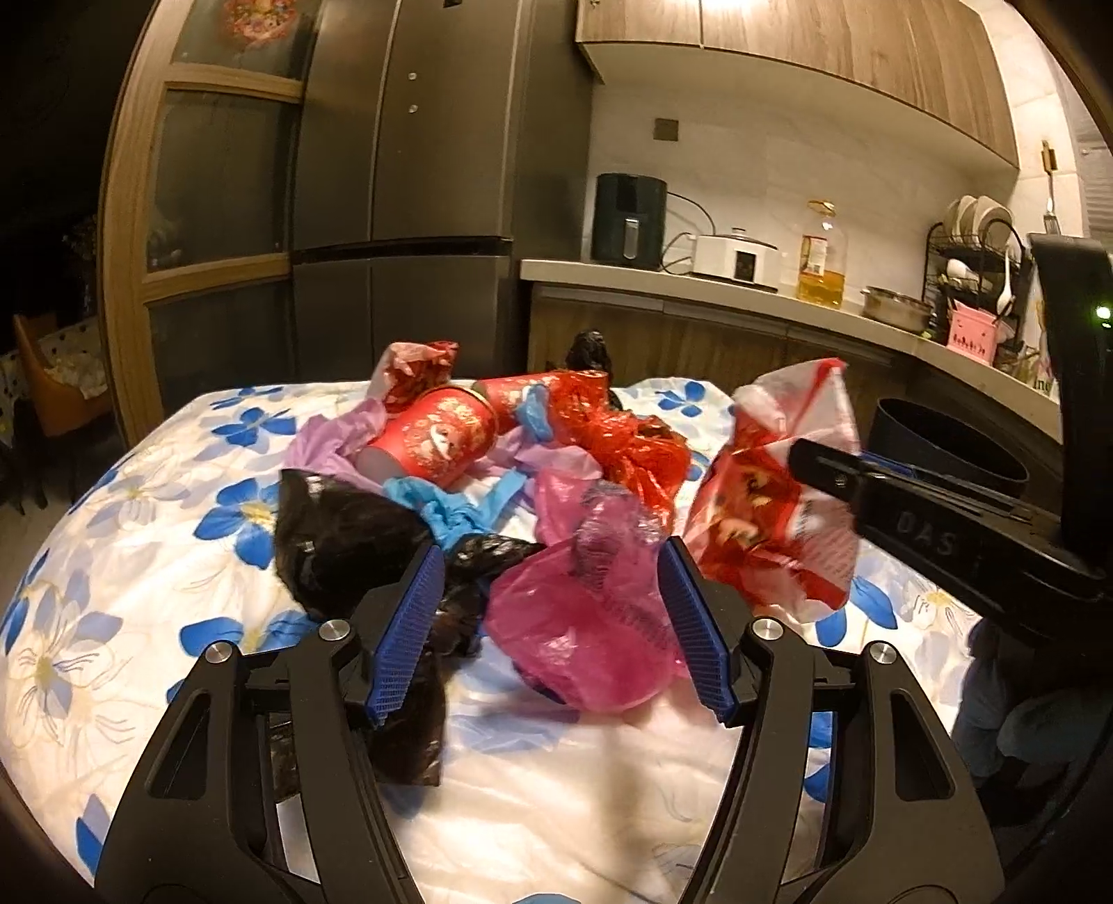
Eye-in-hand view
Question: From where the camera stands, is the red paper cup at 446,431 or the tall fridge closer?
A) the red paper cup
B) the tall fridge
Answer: A) the red paper cup

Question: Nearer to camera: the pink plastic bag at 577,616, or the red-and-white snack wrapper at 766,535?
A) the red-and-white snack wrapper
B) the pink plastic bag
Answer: B) the pink plastic bag

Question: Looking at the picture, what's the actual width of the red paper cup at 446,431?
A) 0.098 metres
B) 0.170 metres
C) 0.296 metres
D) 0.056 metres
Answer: D) 0.056 metres

